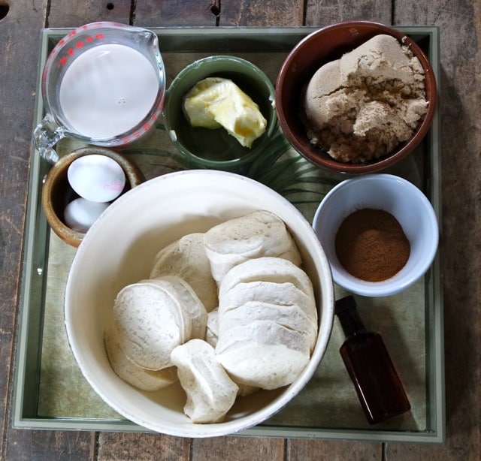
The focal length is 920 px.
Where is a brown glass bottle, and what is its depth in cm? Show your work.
Pixel: (369, 366)
Opposite edges: (340, 299), (390, 416)
Size in the image = sqrt((390 - 340)^2 + (416 - 299)^2) = 127 px
Actual size: about 12.1 cm
Depth = focal length * actual size / size in the image = 920 * 12.1 / 127 = 87.7 cm
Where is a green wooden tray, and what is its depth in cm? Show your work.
Pixel: (304, 188)
Opposite edges: (25, 257), (440, 296)
Size in the image = sqrt((440 - 25)^2 + (296 - 257)^2) = 417 px
Actual size: about 41.1 cm
Depth = focal length * actual size / size in the image = 920 * 41.1 / 417 = 90.7 cm
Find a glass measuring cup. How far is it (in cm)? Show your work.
Pixel: (101, 88)
Opposite edges: (37, 149), (154, 34)
Size in the image = sqrt((154 - 37)^2 + (149 - 34)^2) = 164 px
Actual size: about 16.2 cm
Depth = focal length * actual size / size in the image = 920 * 16.2 / 164 = 90.9 cm
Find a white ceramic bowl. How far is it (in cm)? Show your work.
Pixel: (132, 263)
Opposite edges: (132, 420), (213, 173)
Size in the image = sqrt((213 - 132)^2 + (420 - 173)^2) = 260 px
Actual size: about 22.7 cm
Depth = focal length * actual size / size in the image = 920 * 22.7 / 260 = 80.3 cm
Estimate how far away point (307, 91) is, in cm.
87.5
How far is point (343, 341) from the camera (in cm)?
89.5
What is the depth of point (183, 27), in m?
0.932
